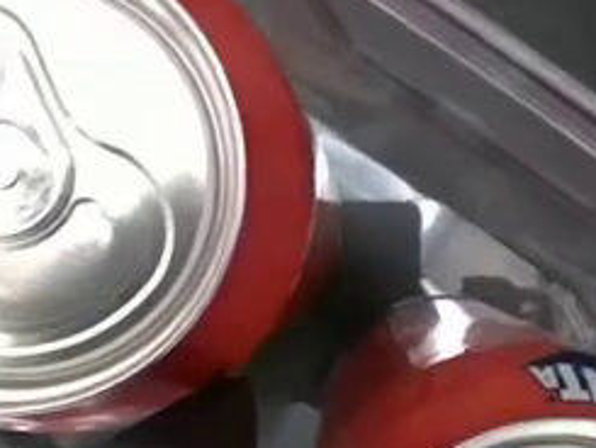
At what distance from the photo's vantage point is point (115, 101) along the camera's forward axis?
0.09 m

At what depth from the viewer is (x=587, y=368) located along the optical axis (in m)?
0.10

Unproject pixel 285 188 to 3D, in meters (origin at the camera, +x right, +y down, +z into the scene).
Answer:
(-0.001, -0.004, 0.098)

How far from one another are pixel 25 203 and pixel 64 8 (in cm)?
2.2

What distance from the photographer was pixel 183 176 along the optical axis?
0.296ft

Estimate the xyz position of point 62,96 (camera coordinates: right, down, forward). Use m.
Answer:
(-0.025, -0.014, 0.092)

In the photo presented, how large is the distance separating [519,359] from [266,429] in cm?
12.7

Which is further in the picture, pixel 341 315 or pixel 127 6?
pixel 341 315

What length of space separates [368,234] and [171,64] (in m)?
0.13

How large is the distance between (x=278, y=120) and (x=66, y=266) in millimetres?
30

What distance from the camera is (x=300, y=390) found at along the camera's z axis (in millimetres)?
216

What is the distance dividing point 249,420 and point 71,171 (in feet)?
0.12

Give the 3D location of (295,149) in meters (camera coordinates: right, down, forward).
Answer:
(0.000, -0.009, 0.101)

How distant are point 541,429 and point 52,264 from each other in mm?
57

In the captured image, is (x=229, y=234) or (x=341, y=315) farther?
(x=341, y=315)

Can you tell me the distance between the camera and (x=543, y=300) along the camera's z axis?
21.0 cm

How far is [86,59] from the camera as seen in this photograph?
92 millimetres

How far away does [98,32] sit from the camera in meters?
0.09

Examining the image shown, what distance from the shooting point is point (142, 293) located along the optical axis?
0.09 meters

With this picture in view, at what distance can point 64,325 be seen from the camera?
0.299 feet
